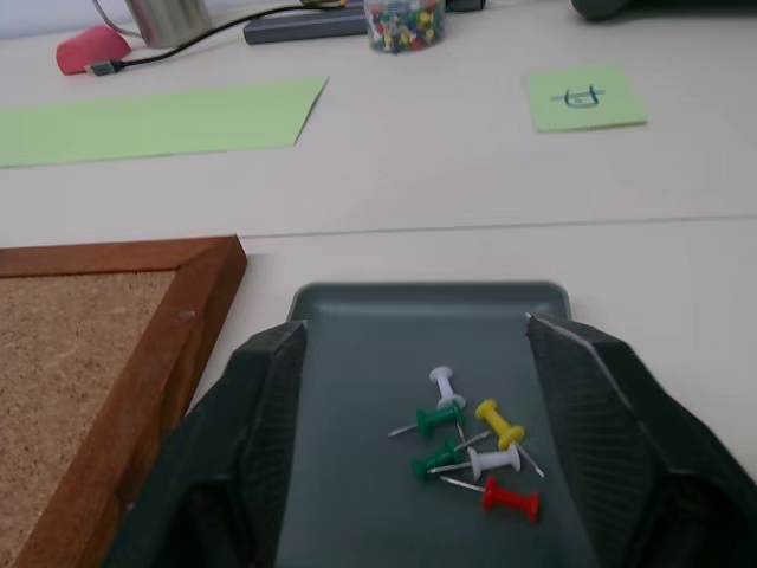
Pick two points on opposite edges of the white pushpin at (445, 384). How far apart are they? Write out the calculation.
Actual size ≈ 1.2 cm
Edge pixels: (441, 367), (451, 404)
Apparent size = √((451 - 441)² + (404 - 367)²) = 38 px
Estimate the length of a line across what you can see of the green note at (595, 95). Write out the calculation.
Actual size ≈ 5.7 cm
Edge pixels: (530, 103), (632, 92)
Apparent size = √((632 - 530)² + (103 - 92)²) = 103 px
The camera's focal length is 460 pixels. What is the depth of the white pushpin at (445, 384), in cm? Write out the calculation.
Distance from the camera = focal length × actual size / apparent size = 460 × 1.2 / 38 = 14.5 cm
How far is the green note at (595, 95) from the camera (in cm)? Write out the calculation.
Distance from the camera = focal length × actual size / apparent size = 460 × 5.7 / 103 = 25.5 cm
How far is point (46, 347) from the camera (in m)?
0.170
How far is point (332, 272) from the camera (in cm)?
19.0
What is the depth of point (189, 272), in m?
0.184
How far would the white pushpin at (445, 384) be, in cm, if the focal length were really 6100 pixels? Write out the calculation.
Distance from the camera = focal length × actual size / apparent size = 6100 × 1.2 / 38 = 192.6 cm
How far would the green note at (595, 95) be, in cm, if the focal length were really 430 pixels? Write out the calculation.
Distance from the camera = focal length × actual size / apparent size = 430 × 5.7 / 103 = 23.8 cm
